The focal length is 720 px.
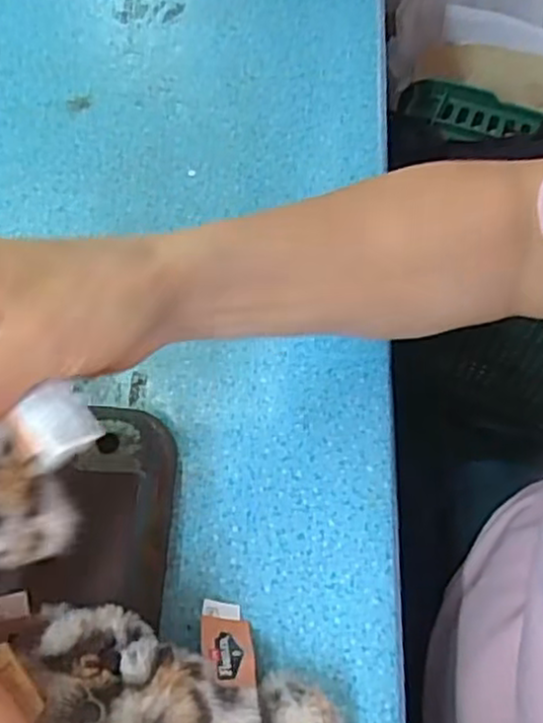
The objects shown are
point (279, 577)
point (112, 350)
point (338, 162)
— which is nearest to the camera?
point (112, 350)

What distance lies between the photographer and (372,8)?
1.744 feet

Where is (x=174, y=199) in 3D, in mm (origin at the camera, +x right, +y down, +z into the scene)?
(-61, -102, 453)

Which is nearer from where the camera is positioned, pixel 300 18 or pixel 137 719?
pixel 137 719

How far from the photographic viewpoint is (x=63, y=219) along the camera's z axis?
44.5 centimetres

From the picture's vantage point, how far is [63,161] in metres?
0.467

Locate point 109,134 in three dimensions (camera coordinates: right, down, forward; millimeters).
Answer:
(-108, -151, 478)

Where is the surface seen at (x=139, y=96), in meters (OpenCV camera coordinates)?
(-0.091, -0.183, 0.495)

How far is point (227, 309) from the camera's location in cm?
28.4

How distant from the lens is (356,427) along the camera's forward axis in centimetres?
37.7

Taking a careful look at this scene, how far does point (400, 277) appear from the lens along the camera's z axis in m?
0.317

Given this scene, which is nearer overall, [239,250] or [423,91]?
[239,250]

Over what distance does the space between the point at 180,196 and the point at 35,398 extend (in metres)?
0.250

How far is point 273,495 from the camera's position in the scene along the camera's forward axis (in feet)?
1.175

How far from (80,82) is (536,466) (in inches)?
17.40

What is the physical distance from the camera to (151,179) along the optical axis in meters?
0.462

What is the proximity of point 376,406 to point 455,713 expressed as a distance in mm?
184

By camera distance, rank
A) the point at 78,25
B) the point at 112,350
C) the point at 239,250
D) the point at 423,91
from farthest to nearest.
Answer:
the point at 423,91
the point at 78,25
the point at 239,250
the point at 112,350

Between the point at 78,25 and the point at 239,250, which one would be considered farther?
the point at 78,25

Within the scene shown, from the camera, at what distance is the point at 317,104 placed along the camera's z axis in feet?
1.610

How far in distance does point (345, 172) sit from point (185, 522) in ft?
0.796

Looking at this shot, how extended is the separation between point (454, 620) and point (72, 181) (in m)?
0.367

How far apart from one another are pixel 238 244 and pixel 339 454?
136 millimetres
